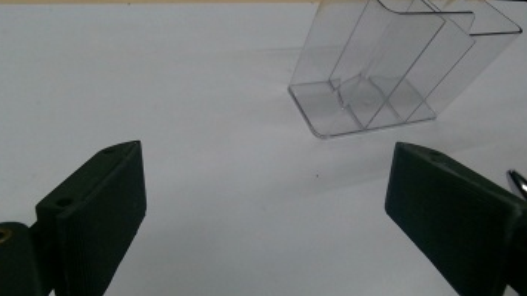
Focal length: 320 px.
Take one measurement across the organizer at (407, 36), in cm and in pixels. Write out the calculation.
Real span ≈ 13.5 cm
Edges: (299, 58), (493, 58)
Span in pixels = 493 − 299 = 194 px
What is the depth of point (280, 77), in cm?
27.5
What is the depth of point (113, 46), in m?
0.259
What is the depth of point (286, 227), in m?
0.193
